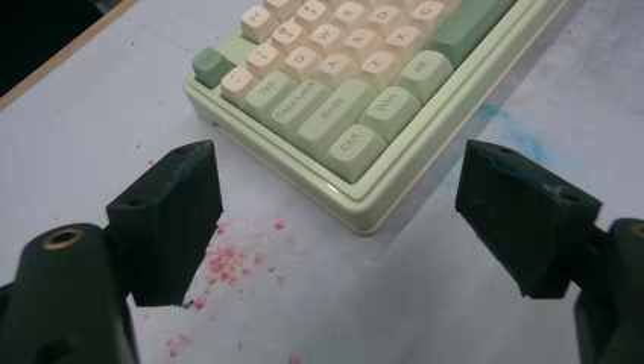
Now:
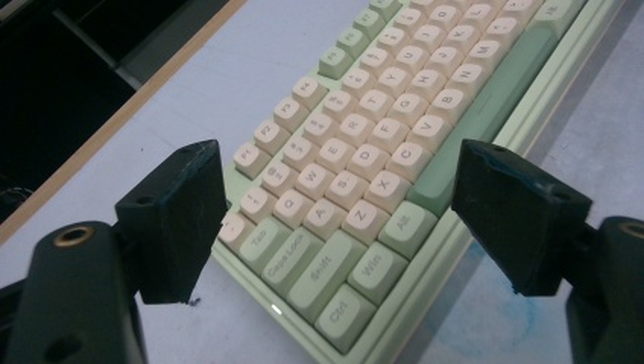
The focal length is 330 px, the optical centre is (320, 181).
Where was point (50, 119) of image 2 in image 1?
[19, 49]
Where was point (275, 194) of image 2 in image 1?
[284, 52]
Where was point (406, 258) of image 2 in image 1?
[420, 100]
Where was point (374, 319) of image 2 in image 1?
[385, 151]
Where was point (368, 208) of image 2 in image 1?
[384, 57]
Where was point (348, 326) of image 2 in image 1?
[360, 152]
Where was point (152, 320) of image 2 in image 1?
hidden
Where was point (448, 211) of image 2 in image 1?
[465, 62]
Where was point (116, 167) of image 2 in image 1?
[102, 60]
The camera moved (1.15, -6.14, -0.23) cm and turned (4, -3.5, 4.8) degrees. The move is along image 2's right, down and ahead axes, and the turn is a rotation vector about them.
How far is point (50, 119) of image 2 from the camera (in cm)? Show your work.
In image 1: (19, 49)
Lens distortion: small
Corrected for the turn = (19, 49) rotated by (-4, 3.5, -4.8) degrees = (52, 104)
Disparity in y = 104 − 119 = -15 px
Pixels from centre = 104 − 181 = -77 px
Depth = (focal length × move down − pixels from centre × move ahead) ÷ disparity = (330 × (-6.14) − (-77) × (-0.23)) ÷ (-15) = (-2026.2 − 17.71) ÷ (-15) = -2043.91 ÷ (-15) = 136.3 cm
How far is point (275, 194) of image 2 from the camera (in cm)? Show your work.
In image 1: (284, 52)
Lens distortion: small
Corrected for the turn = (284, 52) rotated by (-4, 3.5, -4.8) degrees = (295, 81)
Disparity in y = 81 − 194 = -113 px
Pixels from centre = 81 − 181 = -100 px
Depth = (focal length × move down − pixels from centre × move ahead) ÷ disparity = (330 × (-6.14) − (-100) × (-0.23)) ÷ (-113) = (-2026.2 − 23) ÷ (-113) = -2049.2 ÷ (-113) = 18.1 cm
